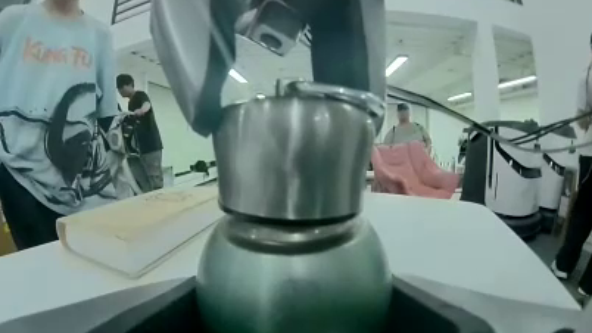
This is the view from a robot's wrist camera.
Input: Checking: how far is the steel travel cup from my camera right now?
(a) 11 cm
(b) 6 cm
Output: (b)
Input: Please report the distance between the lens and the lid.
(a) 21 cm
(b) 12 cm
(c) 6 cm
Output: (c)
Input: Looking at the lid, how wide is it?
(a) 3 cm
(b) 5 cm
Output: (b)
